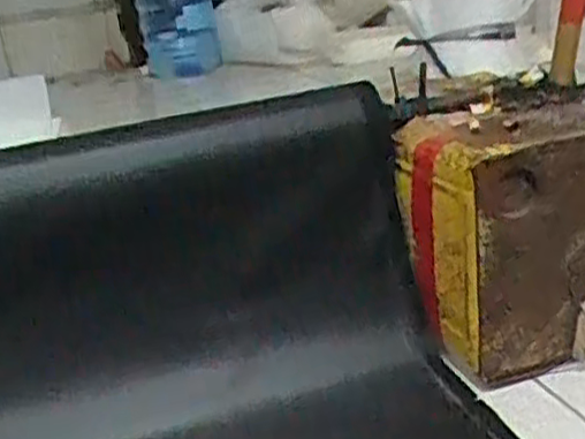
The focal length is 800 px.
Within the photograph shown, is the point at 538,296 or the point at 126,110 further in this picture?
the point at 126,110

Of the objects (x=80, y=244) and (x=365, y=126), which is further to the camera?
(x=365, y=126)

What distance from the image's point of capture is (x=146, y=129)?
76.4 cm

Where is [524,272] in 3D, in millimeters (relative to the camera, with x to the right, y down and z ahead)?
(216, 49, 739)

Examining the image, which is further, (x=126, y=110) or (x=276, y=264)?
(x=126, y=110)

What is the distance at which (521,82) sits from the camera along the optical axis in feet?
2.741

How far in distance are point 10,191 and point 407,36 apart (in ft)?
4.975

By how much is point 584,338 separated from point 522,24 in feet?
5.222

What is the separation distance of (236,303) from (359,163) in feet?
0.693

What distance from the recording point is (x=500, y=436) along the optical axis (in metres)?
0.706

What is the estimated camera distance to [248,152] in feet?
2.624

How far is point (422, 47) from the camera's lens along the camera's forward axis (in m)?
1.977

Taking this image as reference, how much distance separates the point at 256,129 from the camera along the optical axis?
790 millimetres

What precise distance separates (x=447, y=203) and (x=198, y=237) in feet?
0.838

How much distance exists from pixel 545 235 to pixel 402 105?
0.739 ft

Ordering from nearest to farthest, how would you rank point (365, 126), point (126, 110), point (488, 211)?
point (488, 211) < point (365, 126) < point (126, 110)

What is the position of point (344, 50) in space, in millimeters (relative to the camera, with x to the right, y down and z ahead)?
(151, -488, 2313)

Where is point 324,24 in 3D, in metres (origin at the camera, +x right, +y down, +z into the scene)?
(0.107, -0.657, 2.708)

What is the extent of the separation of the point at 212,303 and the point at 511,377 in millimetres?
333

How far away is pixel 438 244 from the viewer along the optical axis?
76.1cm

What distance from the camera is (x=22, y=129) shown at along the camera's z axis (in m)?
1.598

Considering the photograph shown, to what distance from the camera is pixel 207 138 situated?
77.3 centimetres

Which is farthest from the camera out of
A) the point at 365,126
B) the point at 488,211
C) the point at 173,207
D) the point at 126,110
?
the point at 126,110
